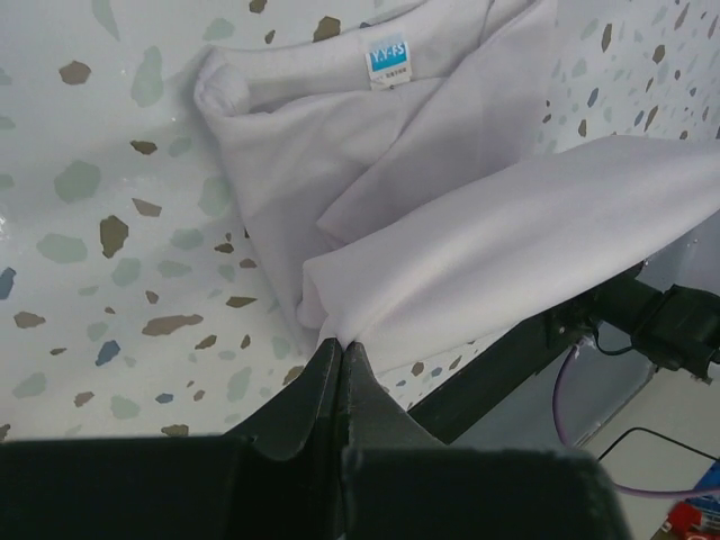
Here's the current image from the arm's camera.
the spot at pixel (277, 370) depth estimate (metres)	0.302
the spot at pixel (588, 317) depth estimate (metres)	0.541
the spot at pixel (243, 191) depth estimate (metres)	0.220
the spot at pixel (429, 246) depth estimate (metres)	0.156
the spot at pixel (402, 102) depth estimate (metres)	0.252
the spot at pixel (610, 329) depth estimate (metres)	0.594
